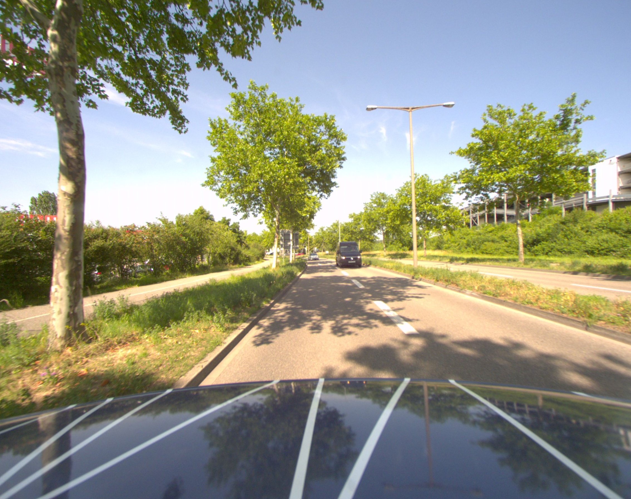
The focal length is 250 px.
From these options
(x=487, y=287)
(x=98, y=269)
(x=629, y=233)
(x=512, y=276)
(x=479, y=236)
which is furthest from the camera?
(x=479, y=236)

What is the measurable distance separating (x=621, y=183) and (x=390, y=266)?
75251 millimetres

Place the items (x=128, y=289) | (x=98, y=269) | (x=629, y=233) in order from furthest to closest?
(x=629, y=233)
(x=128, y=289)
(x=98, y=269)

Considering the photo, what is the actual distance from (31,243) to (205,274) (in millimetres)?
11320

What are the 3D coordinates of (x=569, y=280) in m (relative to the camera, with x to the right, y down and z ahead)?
(11.50, 1.42, 11.13)

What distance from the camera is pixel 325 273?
1915 cm

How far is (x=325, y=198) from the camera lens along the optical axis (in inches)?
864

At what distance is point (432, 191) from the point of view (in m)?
31.5

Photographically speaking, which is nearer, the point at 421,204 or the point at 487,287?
the point at 487,287

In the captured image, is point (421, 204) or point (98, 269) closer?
point (98, 269)

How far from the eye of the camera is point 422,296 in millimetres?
8786

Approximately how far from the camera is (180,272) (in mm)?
20530

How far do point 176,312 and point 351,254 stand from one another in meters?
19.7

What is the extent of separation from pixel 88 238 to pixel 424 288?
14898 millimetres

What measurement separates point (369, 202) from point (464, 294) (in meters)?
43.6

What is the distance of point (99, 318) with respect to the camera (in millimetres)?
5470

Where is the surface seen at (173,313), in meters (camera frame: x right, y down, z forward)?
(-3.08, 1.38, 5.57)

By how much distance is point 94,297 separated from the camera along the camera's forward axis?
10.7 meters

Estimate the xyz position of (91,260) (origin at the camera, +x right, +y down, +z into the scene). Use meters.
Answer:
(-9.90, 0.49, 11.50)

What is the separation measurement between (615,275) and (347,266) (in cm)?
1916

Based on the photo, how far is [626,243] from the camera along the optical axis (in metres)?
20.9

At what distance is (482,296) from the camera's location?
7287 millimetres

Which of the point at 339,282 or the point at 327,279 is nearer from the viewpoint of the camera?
the point at 339,282
